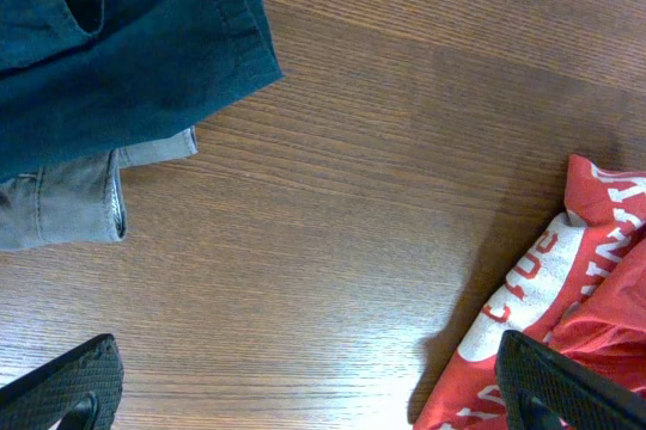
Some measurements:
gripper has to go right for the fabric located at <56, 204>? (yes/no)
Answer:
No
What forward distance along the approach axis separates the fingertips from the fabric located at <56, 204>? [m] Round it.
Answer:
About 0.10 m along the axis.
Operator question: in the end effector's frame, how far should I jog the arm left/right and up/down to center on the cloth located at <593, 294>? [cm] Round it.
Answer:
It's 18 cm right and 8 cm down in the gripper's frame.
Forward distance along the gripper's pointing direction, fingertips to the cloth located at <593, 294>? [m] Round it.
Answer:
0.13 m or so.
